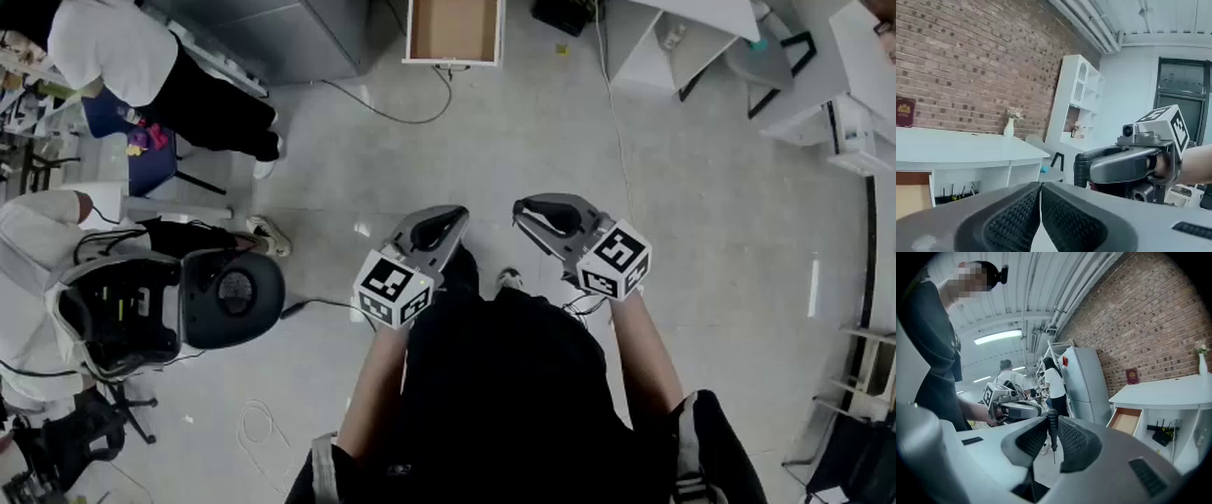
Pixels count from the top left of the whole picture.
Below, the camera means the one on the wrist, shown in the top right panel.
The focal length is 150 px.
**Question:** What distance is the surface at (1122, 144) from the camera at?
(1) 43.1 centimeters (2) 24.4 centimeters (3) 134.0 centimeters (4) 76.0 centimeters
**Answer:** (2) 24.4 centimeters

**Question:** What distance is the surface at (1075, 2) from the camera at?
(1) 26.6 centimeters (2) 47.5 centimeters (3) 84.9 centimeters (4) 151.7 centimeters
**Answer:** (4) 151.7 centimeters

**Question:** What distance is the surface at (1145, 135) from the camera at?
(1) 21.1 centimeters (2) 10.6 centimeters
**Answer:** (1) 21.1 centimeters

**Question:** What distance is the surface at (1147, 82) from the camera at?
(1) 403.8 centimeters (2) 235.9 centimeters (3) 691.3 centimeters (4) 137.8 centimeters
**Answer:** (2) 235.9 centimeters

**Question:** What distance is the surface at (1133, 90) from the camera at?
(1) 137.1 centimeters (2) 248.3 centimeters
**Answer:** (2) 248.3 centimeters

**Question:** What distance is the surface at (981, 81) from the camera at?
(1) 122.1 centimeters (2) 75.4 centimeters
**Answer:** (1) 122.1 centimeters

